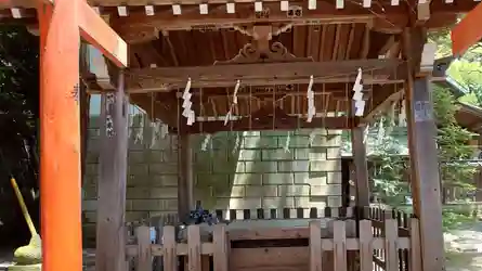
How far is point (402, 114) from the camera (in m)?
6.35
